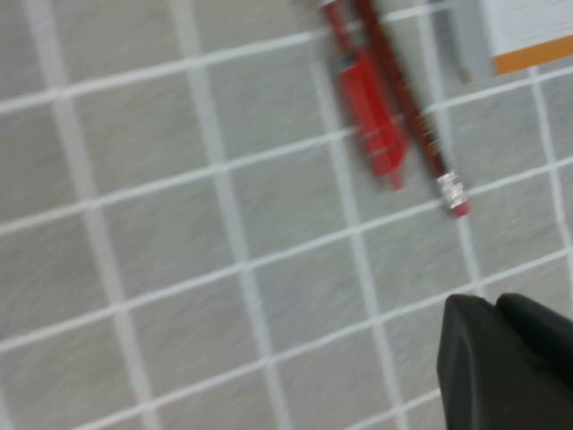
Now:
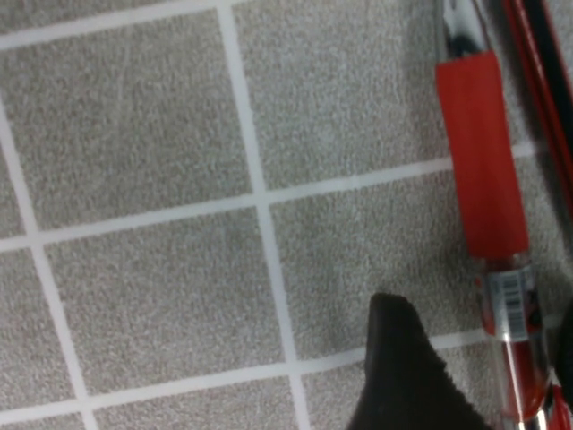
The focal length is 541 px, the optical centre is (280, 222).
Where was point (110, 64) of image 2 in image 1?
out of view
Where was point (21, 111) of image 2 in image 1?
out of view
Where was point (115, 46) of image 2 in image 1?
out of view
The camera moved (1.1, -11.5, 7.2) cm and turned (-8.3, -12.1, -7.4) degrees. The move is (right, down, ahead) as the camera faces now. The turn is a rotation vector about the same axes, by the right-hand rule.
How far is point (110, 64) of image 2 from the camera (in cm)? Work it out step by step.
Same point in image 1: out of view, so can't triangulate
Depth ≈ 10.6 cm
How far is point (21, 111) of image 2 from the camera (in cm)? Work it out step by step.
Same point in image 1: out of view, so can't triangulate
Depth ≈ 10.7 cm
